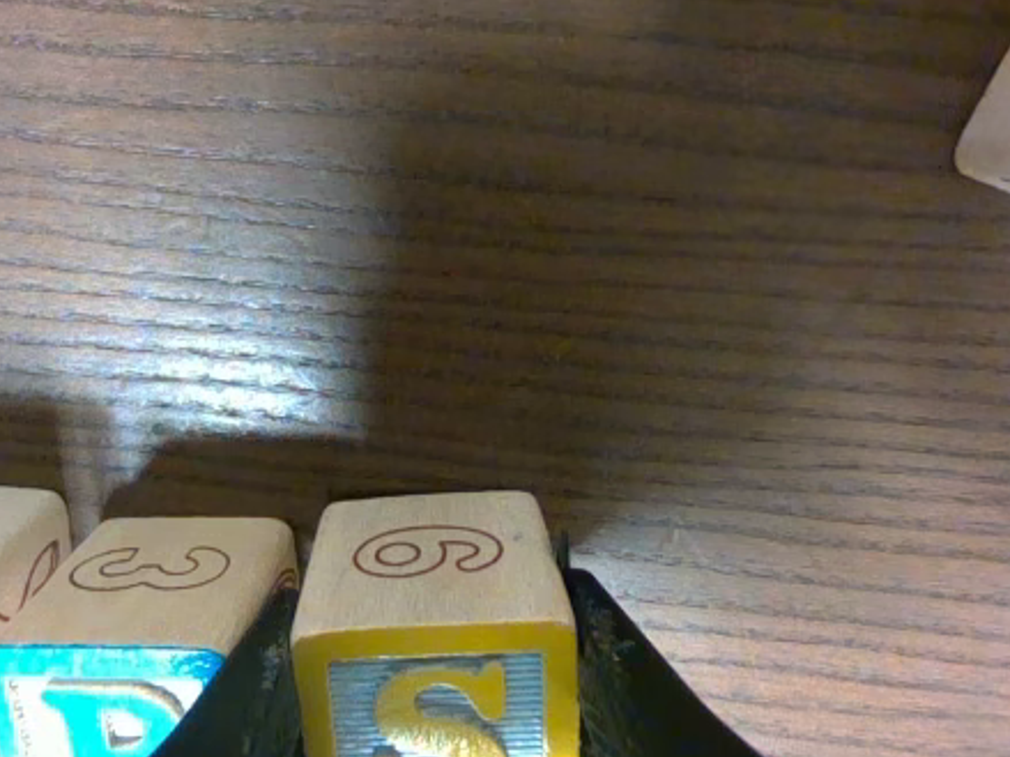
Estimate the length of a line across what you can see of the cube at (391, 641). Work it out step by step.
True size ~ 2.9 cm
Edge pixels: (293, 641), (574, 641)
Size in the image = 574 - 293 = 281 px
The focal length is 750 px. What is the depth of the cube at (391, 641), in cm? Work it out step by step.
Depth = focal length * true size / size in the image = 750 * 2.9 / 281 = 7.7 cm
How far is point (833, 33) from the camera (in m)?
0.085
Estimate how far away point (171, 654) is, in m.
0.080
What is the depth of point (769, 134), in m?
0.088
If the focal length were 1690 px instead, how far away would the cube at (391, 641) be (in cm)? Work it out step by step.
Depth = focal length * true size / size in the image = 1690 * 2.9 / 281 = 17.4 cm
